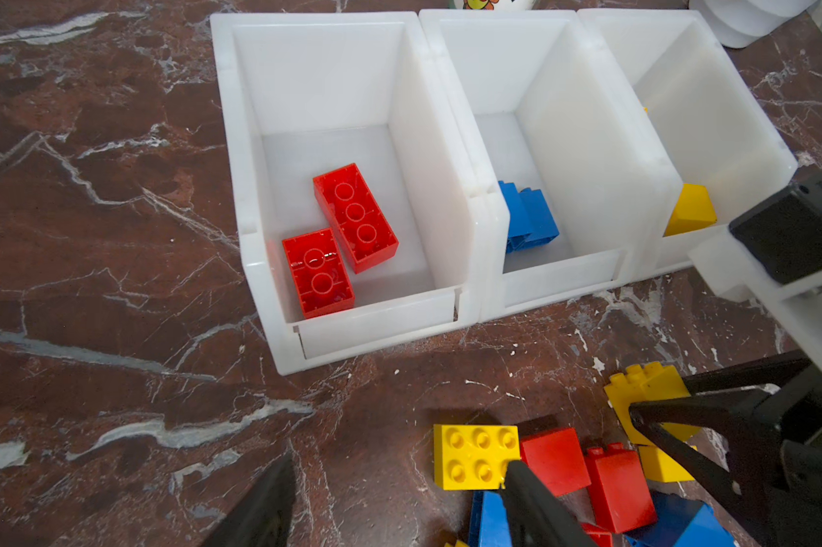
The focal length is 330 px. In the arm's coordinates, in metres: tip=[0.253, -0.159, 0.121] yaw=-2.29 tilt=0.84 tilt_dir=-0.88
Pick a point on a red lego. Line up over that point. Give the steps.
Red lego: pixel (369, 241)
Where the gripper would land: (361, 451)
Error right in the image ≈ -0.001 m
Error up in the image ≈ 0.124 m
Image right, in the arm's axes = (cos(yaw), sin(yaw)) = (cos(-2.29), sin(-2.29)) = (-0.659, -0.752)
Image up, in the arm's axes = (-sin(yaw), cos(yaw)) = (0.752, -0.659)
Move = error right × image right + error up × image up = -0.001 × (-0.659, -0.752) + 0.124 × (0.752, -0.659) = (0.094, -0.081) m
New position = tip + move = (0.253, -0.159) + (0.094, -0.081) = (0.347, -0.240) m
Distance to move = √(0.094² + (-0.081)²) = 0.124 m
Lined up before moving (within 0.02 m)? 0.124 ≥ 0.02, so no
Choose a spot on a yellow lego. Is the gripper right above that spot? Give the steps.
Yellow lego: pixel (473, 451)
Where the gripper would land: (361, 451)
Error right in the image ≈ 0.063 m
Error up in the image ≈ 0.001 m
Image right, in the arm's axes = (cos(yaw), sin(yaw)) = (cos(-2.29), sin(-2.29)) = (-0.659, -0.752)
Image up, in the arm's axes = (-sin(yaw), cos(yaw)) = (0.752, -0.659)
Move = error right × image right + error up × image up = 0.063 × (-0.659, -0.752) + 0.001 × (0.752, -0.659) = (-0.041, -0.048) m
New position = tip + move = (0.253, -0.159) + (-0.041, -0.048) = (0.212, -0.207) m
Distance to move = √((-0.041)² + (-0.048)²) = 0.063 m
Lined up (within 0.02 m)? 0.063 ≥ 0.02, so no
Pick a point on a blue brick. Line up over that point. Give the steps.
Blue brick: pixel (490, 539)
Where the gripper would land: (361, 451)
Error right in the image ≈ 0.072 m
Error up in the image ≈ -0.042 m
Image right, in the arm's axes = (cos(yaw), sin(yaw)) = (cos(-2.29), sin(-2.29)) = (-0.659, -0.752)
Image up, in the arm's axes = (-sin(yaw), cos(yaw)) = (0.752, -0.659)
Move = error right × image right + error up × image up = 0.072 × (-0.659, -0.752) + (-0.042) × (0.752, -0.659) = (-0.079, -0.026) m
New position = tip + move = (0.253, -0.159) + (-0.079, -0.026) = (0.174, -0.185) m
Distance to move = √((-0.079)² + (-0.026)²) = 0.083 m
Lined up before moving (within 0.02 m)? 0.083 ≥ 0.02, so no
